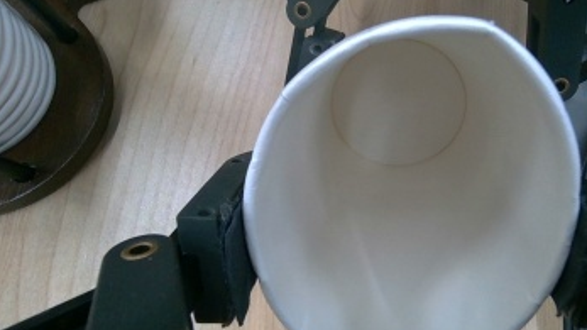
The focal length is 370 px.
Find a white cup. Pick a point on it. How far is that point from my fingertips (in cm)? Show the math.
Where the fingertips would meet: at (383, 190), depth ≈ 11.2 cm
White cup: at (411, 198), depth ≈ 11.4 cm
Forward = object depth - fingertip depth = 11.4 - 11.2 = 0.2 cm
Right of the fingertips ≈ 0.9 cm
Down from the fingertips ≈ 0.3 cm
Total distance = sqrt(forward^2 + right^2 + down^2) = sqrt(0.2^2 + 0.9^2 + 0.3^2) = 1.0 cm
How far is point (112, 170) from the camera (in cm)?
16.6
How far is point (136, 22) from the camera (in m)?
0.18
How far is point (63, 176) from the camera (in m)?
0.16
